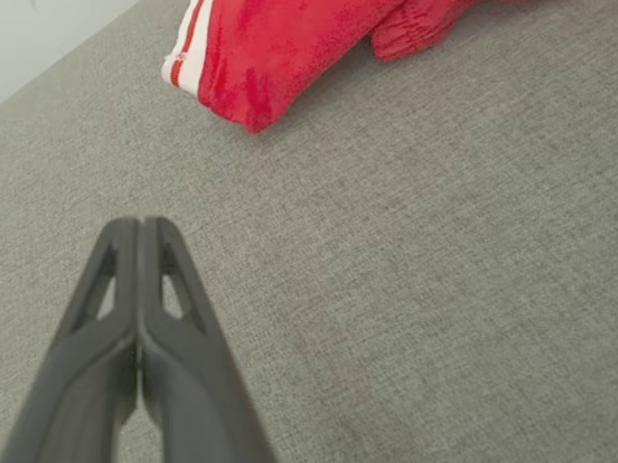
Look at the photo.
1. Please identify which of the spot at pixel (558, 457) and the spot at pixel (276, 291) is nearest the camera.
spot at pixel (558, 457)
2. Figure out whether the spot at pixel (117, 182) or the spot at pixel (21, 105) is nearer the camera.
spot at pixel (117, 182)
3. Determine whether the spot at pixel (349, 112) is positioned farther from the camera than the spot at pixel (350, 308). True or false?
True
